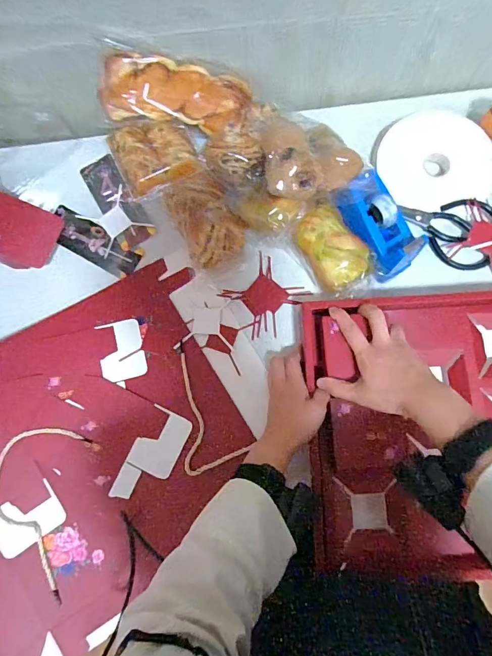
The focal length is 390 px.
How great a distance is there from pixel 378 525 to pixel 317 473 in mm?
107

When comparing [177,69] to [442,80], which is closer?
[177,69]

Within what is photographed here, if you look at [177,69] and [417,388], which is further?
[177,69]

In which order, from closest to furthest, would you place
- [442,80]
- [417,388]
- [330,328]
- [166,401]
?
[417,388] → [330,328] → [166,401] → [442,80]

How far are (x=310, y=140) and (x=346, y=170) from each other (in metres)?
0.081

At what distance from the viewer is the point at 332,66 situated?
0.548 metres

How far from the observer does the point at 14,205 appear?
563 mm

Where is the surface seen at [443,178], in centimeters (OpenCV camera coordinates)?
(30.6, -23.1, 59.5)

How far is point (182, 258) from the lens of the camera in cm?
57.9

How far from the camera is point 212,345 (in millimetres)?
550

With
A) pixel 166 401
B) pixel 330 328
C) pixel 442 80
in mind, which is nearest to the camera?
pixel 330 328

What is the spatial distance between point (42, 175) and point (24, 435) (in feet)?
1.333

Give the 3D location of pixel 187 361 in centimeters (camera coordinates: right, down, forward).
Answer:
(-8.3, 4.8, 54.5)

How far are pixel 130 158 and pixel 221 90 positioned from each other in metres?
0.163

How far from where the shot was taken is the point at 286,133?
512mm

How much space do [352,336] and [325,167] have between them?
211mm

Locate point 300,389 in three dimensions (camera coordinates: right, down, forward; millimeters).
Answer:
(67, 76, 472)

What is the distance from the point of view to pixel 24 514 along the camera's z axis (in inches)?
19.47

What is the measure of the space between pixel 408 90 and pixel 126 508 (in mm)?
741

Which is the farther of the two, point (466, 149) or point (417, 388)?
point (466, 149)

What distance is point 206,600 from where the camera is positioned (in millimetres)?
296

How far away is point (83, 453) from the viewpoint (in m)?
0.522

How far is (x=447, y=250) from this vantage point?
56.1 cm
